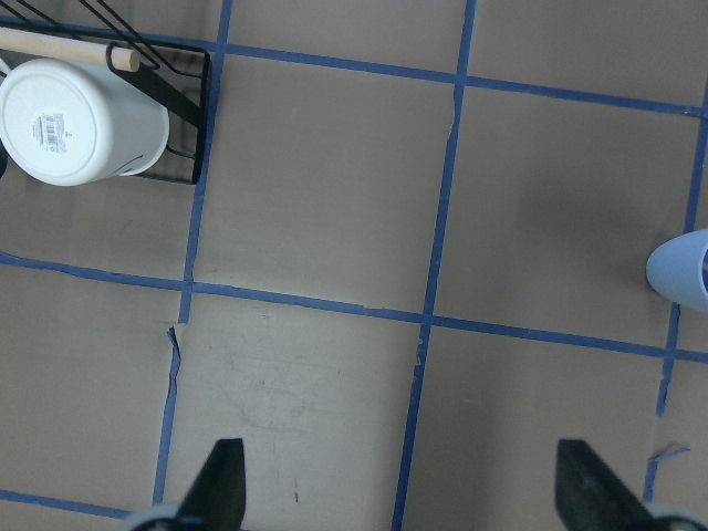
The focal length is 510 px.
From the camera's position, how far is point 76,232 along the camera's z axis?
1.677 ft

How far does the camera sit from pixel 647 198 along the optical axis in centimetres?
49.9

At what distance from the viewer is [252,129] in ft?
1.661

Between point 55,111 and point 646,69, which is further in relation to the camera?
point 646,69

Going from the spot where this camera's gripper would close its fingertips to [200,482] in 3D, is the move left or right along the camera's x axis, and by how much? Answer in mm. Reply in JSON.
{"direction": "left", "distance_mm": 49}

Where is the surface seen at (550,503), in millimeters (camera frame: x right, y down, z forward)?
(190, 233, 505)

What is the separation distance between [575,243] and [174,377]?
0.417 meters

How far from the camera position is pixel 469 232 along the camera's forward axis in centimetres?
50.3

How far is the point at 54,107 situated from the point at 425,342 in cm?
36.4

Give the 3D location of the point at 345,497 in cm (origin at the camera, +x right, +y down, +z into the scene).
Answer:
(-1.1, 22.8, 50.9)

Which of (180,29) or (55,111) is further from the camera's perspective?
(180,29)

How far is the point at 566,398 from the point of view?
50.3cm

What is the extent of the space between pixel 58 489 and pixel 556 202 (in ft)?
1.882

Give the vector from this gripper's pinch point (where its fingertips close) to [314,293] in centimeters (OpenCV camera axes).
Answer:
(-5.4, -3.2, 34.7)

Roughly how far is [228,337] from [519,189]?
0.321 meters

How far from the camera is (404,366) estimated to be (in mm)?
506

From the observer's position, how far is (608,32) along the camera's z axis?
498 millimetres

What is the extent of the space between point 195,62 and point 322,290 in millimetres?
255

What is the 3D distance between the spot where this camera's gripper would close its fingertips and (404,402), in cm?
35.6

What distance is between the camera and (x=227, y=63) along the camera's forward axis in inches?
19.93

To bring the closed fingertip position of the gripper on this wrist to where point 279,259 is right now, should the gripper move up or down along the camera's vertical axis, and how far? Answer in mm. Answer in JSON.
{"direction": "up", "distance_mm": 66}

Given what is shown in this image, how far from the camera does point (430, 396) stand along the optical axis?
1.659 feet

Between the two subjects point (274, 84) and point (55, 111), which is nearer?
point (55, 111)

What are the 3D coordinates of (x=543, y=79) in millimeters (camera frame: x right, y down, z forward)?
(182, -184, 500)

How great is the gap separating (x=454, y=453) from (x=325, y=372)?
0.149 m
